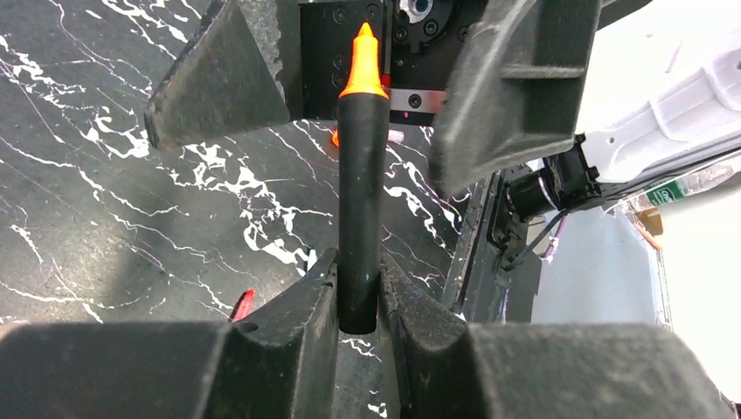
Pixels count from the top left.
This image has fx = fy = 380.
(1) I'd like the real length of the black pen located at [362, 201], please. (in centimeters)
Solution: approximately 10.2 cm
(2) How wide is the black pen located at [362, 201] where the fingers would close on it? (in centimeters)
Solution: approximately 1.3 cm
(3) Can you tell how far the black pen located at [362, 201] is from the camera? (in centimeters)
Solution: approximately 11.5 cm
